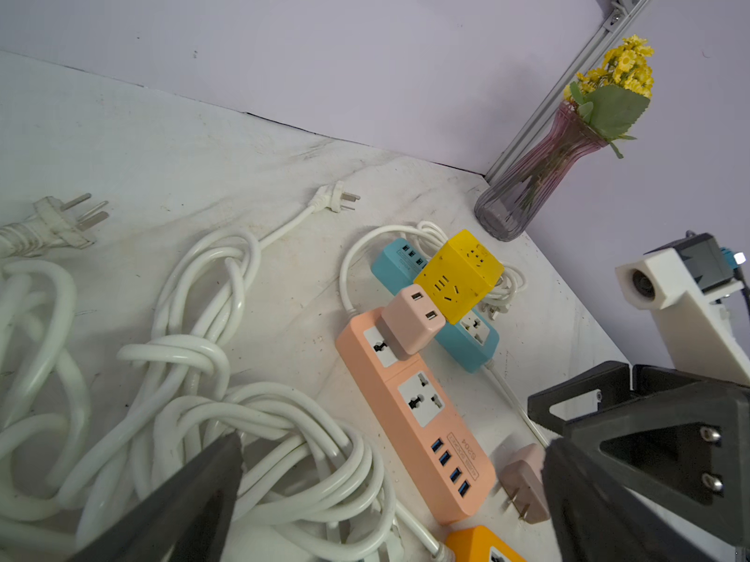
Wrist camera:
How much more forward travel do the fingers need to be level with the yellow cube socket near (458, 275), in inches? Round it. ~9 in.
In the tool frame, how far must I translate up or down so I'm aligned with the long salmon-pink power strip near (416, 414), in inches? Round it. Down: 4 in.
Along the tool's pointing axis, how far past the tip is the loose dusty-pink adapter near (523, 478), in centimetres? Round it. ~10 cm.
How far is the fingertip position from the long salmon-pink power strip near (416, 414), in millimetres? ~157 mm.
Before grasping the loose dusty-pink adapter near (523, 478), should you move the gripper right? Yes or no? Yes.
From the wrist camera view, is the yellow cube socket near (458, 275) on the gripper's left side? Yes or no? No.
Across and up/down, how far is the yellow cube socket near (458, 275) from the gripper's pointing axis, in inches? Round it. Right: 2 in and down: 2 in.
